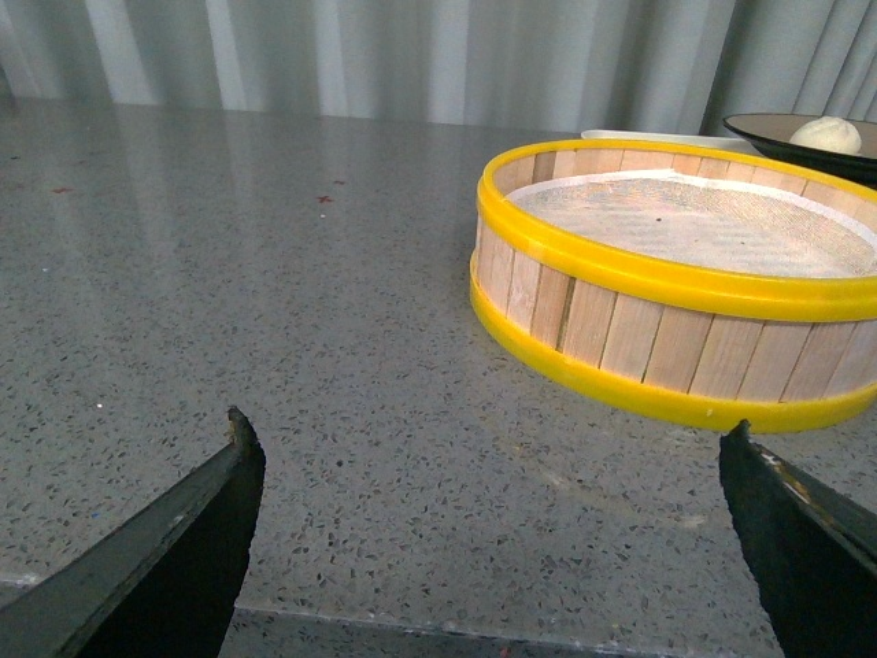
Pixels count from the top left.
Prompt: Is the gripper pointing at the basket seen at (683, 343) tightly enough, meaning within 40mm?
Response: no

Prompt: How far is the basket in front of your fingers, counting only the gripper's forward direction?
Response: about 100mm

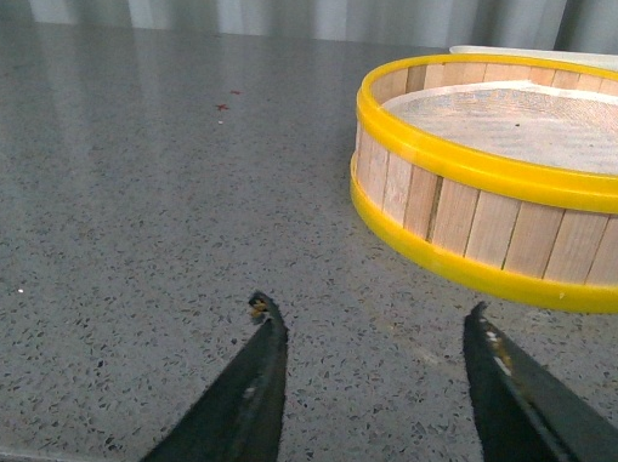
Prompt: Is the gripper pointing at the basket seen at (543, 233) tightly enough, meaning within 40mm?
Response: no

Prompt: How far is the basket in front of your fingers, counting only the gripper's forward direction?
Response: about 100mm

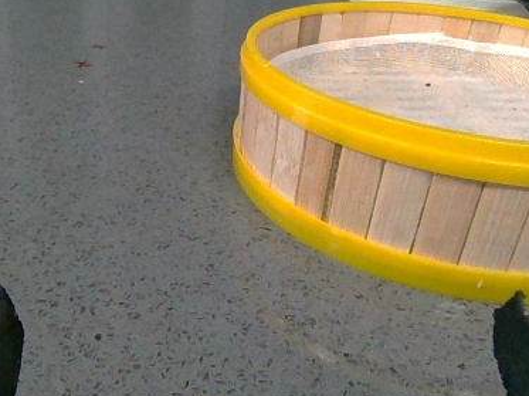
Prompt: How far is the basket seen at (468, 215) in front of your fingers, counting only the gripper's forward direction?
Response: about 100mm

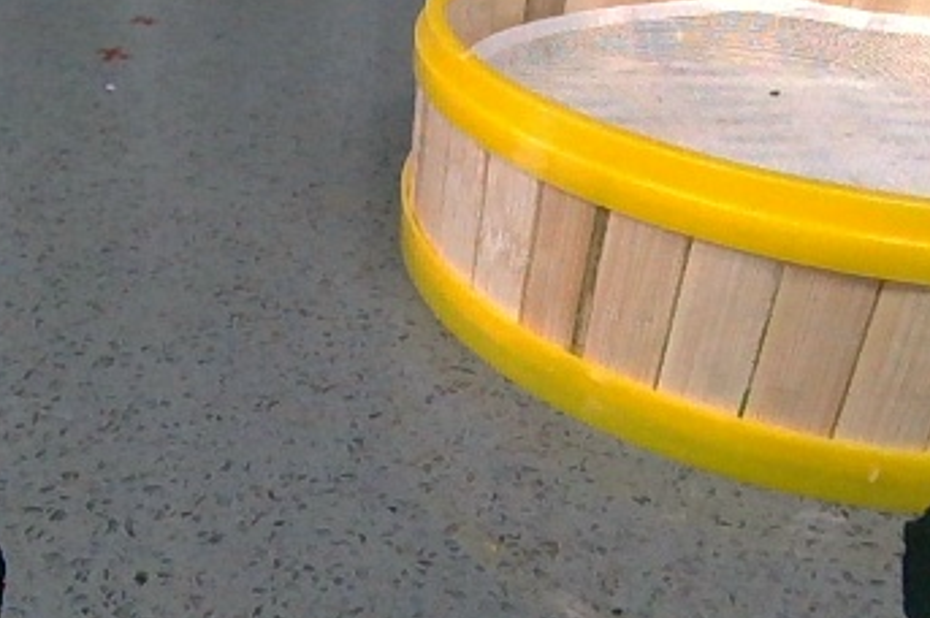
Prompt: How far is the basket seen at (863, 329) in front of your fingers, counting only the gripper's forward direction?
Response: about 98mm

